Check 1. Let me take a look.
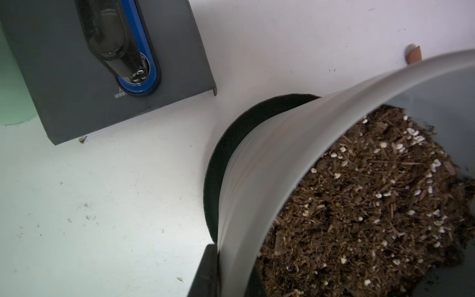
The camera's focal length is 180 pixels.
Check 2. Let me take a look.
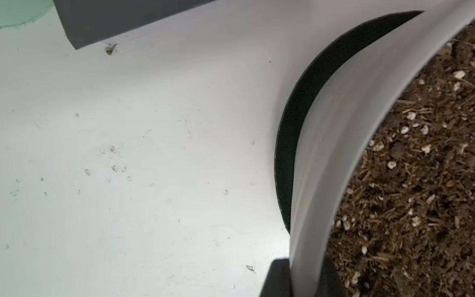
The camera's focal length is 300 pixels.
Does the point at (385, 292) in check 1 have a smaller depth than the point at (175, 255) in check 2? Yep.
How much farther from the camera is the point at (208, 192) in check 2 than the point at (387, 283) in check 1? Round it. 10 cm.
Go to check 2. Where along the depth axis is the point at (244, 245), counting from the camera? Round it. 27 cm.
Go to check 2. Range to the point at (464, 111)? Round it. 13 cm.
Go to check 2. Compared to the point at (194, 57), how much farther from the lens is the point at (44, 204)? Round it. 4 cm.
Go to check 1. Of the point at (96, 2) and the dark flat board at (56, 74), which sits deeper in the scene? The dark flat board at (56, 74).
